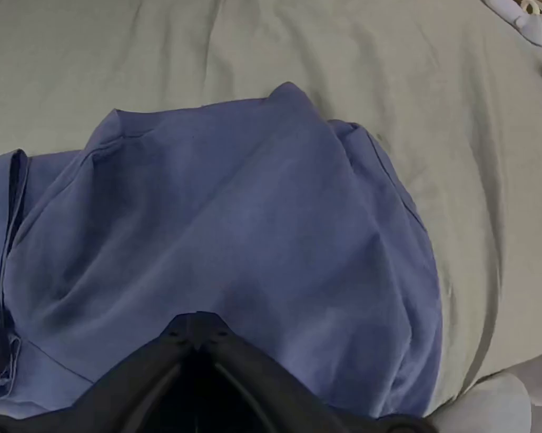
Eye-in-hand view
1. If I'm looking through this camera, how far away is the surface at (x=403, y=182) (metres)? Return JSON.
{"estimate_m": 0.190}
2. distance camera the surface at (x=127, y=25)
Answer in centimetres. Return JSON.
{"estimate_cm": 24.2}
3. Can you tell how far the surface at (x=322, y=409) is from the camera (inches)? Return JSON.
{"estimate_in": 2.4}
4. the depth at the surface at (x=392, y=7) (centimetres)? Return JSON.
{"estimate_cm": 27.5}
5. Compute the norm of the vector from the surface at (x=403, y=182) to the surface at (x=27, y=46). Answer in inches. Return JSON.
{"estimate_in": 16.6}
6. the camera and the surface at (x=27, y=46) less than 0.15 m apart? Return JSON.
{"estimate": false}
